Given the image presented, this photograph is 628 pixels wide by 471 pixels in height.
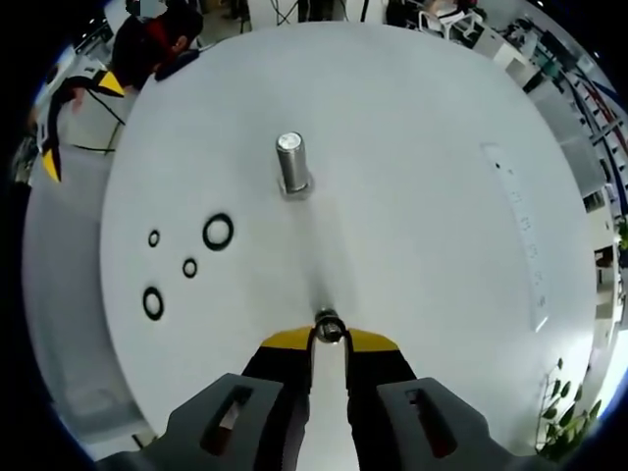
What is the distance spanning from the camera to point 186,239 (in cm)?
17.3

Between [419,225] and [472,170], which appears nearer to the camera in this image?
[419,225]

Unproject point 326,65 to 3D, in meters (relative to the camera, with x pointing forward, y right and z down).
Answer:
(0.237, 0.008, -0.268)

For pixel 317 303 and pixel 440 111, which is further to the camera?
pixel 440 111

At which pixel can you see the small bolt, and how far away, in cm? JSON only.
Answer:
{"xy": [327, 325], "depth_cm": 11.9}

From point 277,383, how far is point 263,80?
1.077 feet

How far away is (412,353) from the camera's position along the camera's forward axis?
15.5 cm

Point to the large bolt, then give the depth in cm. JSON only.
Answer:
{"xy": [291, 164], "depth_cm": 13.6}

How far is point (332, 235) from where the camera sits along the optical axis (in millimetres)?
178

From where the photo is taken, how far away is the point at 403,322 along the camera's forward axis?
6.38 inches

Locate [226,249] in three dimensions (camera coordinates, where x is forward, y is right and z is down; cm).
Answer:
(17.2, -8.4, 0.9)

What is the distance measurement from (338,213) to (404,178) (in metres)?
0.081

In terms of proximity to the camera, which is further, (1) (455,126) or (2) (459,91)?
(2) (459,91)

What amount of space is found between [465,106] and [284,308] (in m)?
0.401

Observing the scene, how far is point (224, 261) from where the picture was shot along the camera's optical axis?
17.0 centimetres

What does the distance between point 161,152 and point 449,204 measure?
13.96 inches

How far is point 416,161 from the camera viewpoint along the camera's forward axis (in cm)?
19.8

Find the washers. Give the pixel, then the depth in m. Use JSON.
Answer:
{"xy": [217, 232], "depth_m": 0.175}

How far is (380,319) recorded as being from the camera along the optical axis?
0.163m

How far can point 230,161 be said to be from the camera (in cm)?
19.2
